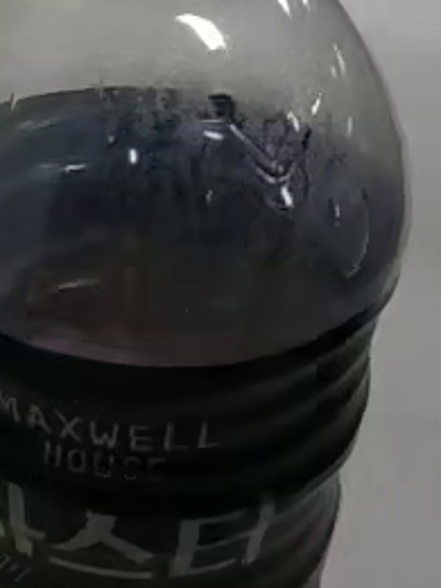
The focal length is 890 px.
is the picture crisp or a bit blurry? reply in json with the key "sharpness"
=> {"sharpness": "a bit blurry"}
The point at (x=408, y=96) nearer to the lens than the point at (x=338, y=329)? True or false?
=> false
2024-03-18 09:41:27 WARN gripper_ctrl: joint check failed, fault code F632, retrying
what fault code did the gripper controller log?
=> fault code F632
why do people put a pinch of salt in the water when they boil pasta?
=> it seasons the pasta while it cooks so it doesn't taste bland.
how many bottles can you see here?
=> just one
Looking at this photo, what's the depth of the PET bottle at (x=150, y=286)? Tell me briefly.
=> The depth is 93 mm.
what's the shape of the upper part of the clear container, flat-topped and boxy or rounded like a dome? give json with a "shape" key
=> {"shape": "rounded like a dome"}
